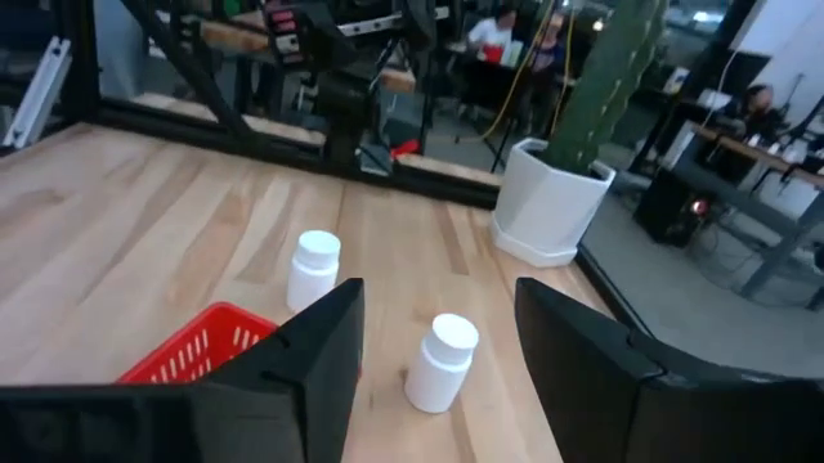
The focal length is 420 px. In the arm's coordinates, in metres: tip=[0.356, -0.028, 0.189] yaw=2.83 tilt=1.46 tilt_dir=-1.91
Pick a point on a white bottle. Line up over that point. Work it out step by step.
White bottle: pixel (439, 371)
Going straight down, the gripper lands: below the picture
Offset right in the picture ≈ 0.047 m
Offset up in the picture ≈ 0.134 m
Picture right, in the arm's axes = (cos(yaw), sin(yaw)) = (cos(2.83), sin(2.83)) = (-0.952, 0.307)
Picture up, in the arm's axes = (-sin(yaw), cos(yaw)) = (-0.307, -0.952)
Move = offset right × picture right + offset up × picture up = 0.047 × (-0.952, 0.307) + 0.134 × (-0.307, -0.952) = (-0.086, -0.113) m
New position = tip + move = (0.356, -0.028) + (-0.086, -0.113) = (0.270, -0.141) m
Length of the move = √((-0.086)² + (-0.113)²) = 0.142 m
Already lined up (within 0.02 m)? 0.142 ≥ 0.02, so no
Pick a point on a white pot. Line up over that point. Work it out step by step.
White pot: pixel (550, 198)
Going straight down, the gripper lands: below the picture
Offset right in the picture ≈ 0.190 m
Offset up in the picture ≈ 0.395 m
Picture right, in the arm's axes = (cos(yaw), sin(yaw)) = (cos(2.83), sin(2.83)) = (-0.952, 0.307)
Picture up, in the arm's axes = (-sin(yaw), cos(yaw)) = (-0.307, -0.952)
Move = offset right × picture right + offset up × picture up = 0.190 × (-0.952, 0.307) + 0.395 × (-0.307, -0.952) = (-0.302, -0.318) m
New position = tip + move = (0.356, -0.028) + (-0.302, -0.318) = (0.054, -0.346) m
Length of the move = √((-0.302)² + (-0.318)²) = 0.439 m
Already lined up (within 0.02 m)? 0.439 ≥ 0.02, so no
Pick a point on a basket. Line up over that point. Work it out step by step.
Basket: pixel (224, 332)
Going straight down, the gripper lands: below the picture
Offset right in the picture ≈ -0.106 m
Offset up in the picture ≈ 0.133 m
Picture right, in the arm's axes = (cos(yaw), sin(yaw)) = (cos(2.83), sin(2.83)) = (-0.952, 0.307)
Picture up, in the arm's axes = (-sin(yaw), cos(yaw)) = (-0.307, -0.952)
Move = offset right × picture right + offset up × picture up = -0.106 × (-0.952, 0.307) + 0.133 × (-0.307, -0.952) = (0.060, -0.159) m
New position = tip + move = (0.356, -0.028) + (0.060, -0.159) = (0.416, -0.187) m
Length of the move = √(0.060² + (-0.159)²) = 0.170 m
Already lined up (within 0.02 m)? 0.170 ≥ 0.02, so no
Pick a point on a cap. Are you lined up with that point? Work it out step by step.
Cap: pixel (318, 243)
Going straight down, the gripper lands: below the picture
Offset right in the picture ≈ -0.063 m
Offset up in the picture ≈ 0.222 m
Picture right, in the arm's axes = (cos(yaw), sin(yaw)) = (cos(2.83), sin(2.83)) = (-0.952, 0.307)
Picture up, in the arm's axes = (-sin(yaw), cos(yaw)) = (-0.307, -0.952)
Move = offset right × picture right + offset up × picture up = -0.063 × (-0.952, 0.307) + 0.222 × (-0.307, -0.952) = (-0.008, -0.231) m
New position = tip + move = (0.356, -0.028) + (-0.008, -0.231) = (0.348, -0.259) m
Length of the move = √((-0.008)² + (-0.231)²) = 0.231 m
Lined up (within 0.02 m)? 0.231 ≥ 0.02, so no
